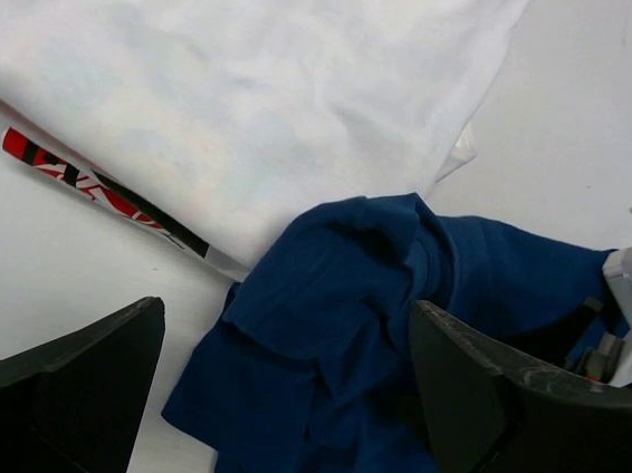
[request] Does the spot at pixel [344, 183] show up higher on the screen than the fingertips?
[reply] yes
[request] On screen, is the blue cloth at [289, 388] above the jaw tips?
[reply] no
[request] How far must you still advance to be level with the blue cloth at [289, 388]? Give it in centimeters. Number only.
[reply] 4.8
